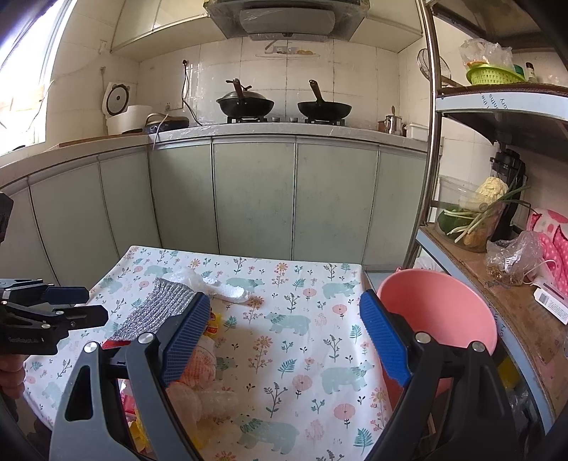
Q1. Find the difference in distance from the camera, point x=337, y=185 versus point x=418, y=235.
A1. Just about 17.2 inches.

Q2. Is the separation between point x=316, y=73 and the camera under 40 inches? (yes/no)
A2. No

Q3. What's the distance between point x=337, y=185 and point x=316, y=73?
A3. My estimate is 36.2 inches.

Q4. what depth is point x=334, y=123 at
A4. Close to 44.0 inches.

Q5. Note to self: check how much farther point x=147, y=229 is from the camera than point x=107, y=307.
A5. About 29.1 inches further away.

